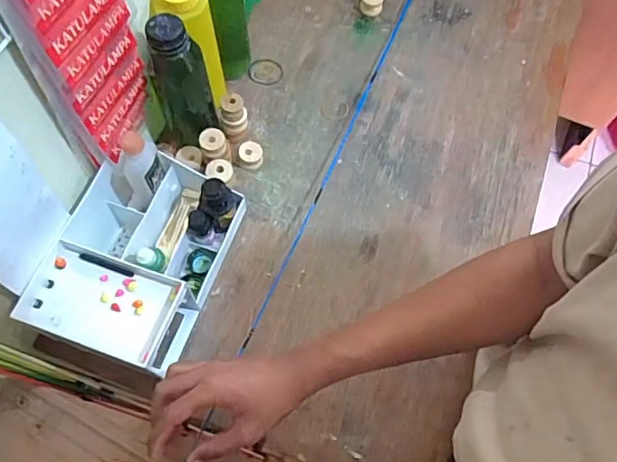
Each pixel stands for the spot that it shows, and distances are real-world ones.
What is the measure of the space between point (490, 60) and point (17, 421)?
0.744m

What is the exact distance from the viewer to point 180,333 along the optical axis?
60.6cm

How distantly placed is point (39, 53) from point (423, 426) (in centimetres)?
50.5

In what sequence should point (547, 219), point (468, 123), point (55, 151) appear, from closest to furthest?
1. point (55, 151)
2. point (468, 123)
3. point (547, 219)

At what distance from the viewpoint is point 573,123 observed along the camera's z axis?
141.1 cm

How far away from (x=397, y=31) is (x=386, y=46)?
26mm

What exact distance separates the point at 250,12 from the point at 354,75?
0.638ft

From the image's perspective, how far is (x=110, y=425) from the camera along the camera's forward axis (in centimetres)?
49.6

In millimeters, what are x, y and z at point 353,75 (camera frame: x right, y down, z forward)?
(64, -222, 760)

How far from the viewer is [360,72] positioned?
2.502ft

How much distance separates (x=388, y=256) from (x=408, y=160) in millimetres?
141

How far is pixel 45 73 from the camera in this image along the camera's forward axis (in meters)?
0.447

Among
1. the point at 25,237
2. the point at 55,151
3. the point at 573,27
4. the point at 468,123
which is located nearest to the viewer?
the point at 25,237

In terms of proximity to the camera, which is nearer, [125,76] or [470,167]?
[125,76]

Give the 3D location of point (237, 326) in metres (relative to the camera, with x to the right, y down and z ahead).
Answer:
(-0.082, 0.111, 0.622)

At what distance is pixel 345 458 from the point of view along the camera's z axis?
55.9 centimetres

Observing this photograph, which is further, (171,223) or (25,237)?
(171,223)

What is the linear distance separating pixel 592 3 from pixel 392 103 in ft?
2.147

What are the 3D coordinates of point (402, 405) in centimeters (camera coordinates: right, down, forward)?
(10.2, 18.8, 57.4)

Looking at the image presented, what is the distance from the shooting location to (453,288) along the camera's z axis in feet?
1.415

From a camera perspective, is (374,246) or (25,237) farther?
(374,246)

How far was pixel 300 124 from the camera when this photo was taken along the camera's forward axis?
0.734m

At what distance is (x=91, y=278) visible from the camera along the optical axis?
546 millimetres
